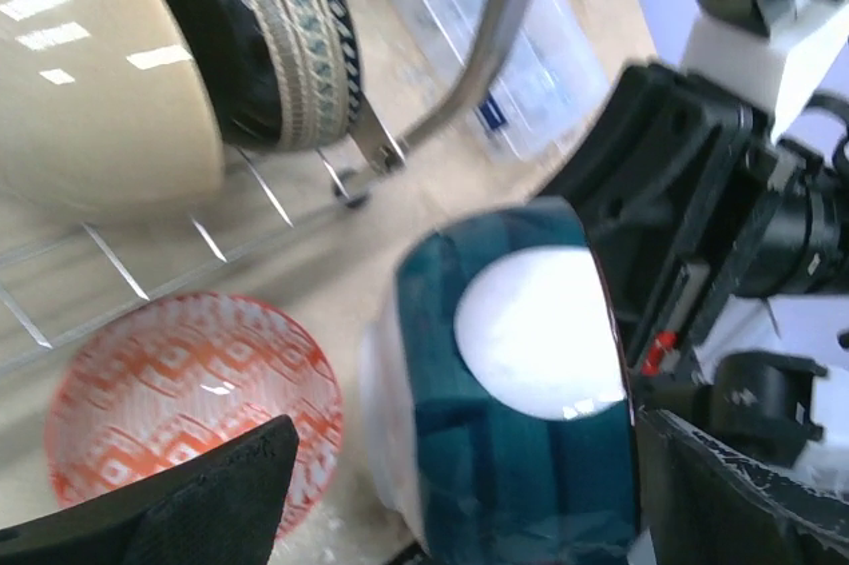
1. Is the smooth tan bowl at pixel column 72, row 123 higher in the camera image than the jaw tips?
Yes.
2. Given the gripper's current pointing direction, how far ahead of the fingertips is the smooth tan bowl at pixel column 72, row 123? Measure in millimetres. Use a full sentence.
Along the tool axis, the smooth tan bowl at pixel column 72, row 123 sits beyond the tool tip by 77 mm.
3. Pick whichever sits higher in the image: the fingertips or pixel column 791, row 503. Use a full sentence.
The fingertips are higher in the image.
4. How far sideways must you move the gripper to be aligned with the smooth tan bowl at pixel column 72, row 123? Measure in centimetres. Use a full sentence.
The left-right offset of the smooth tan bowl at pixel column 72, row 123 with respect to the end effector is 12.1 cm to the left.
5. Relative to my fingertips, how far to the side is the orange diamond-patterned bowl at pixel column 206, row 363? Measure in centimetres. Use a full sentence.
In the left-right direction, the orange diamond-patterned bowl at pixel column 206, row 363 is displaced from the claw by 14.1 cm to the left.
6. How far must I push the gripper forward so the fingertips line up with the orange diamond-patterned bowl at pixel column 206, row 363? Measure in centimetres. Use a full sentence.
The forward distance from the fingertips along the gripper's axis to the orange diamond-patterned bowl at pixel column 206, row 363 is 9.7 cm.
